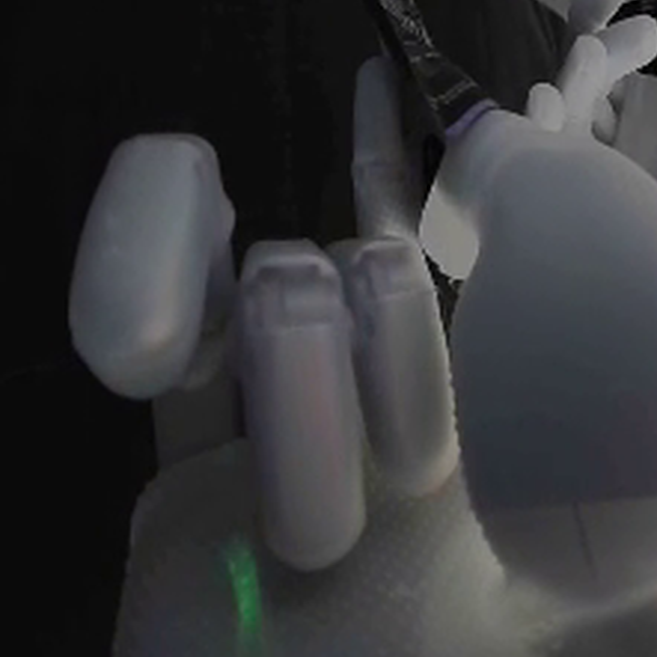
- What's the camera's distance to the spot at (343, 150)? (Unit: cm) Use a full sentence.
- The camera sees the spot at (343, 150) at a depth of 68.1 centimeters.
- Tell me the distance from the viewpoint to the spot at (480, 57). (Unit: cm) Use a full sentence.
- The distance from the camera to the spot at (480, 57) is 87.7 centimeters.
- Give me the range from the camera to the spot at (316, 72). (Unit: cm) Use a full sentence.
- From the lens, the spot at (316, 72) is about 63.1 centimeters away.
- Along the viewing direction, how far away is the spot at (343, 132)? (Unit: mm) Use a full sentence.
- Looking through the camera, the spot at (343, 132) is about 676 millimeters away.
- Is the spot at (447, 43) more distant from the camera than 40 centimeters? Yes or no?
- yes
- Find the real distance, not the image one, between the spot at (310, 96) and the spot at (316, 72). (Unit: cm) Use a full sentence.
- The spot at (310, 96) and the spot at (316, 72) are 3.8 centimeters apart.
